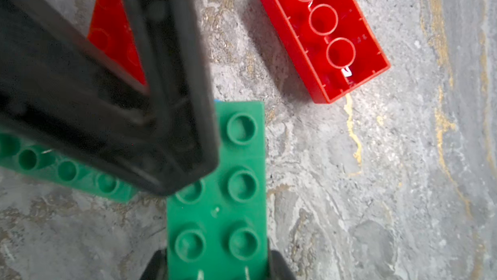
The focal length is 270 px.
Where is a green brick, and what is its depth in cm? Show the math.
Pixel: (217, 211)
Endpoints: (167, 212), (266, 209)
Size in pixels = √((266 − 167)² + (212 − 209)²) = 99 px
Real size ≈ 3.0 cm
Distance from the camera = focal length × real size / size in pixels = 270 × 3.0 / 99 = 8.2 cm
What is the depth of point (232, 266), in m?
0.080
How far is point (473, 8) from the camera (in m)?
0.140
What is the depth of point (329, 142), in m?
0.144
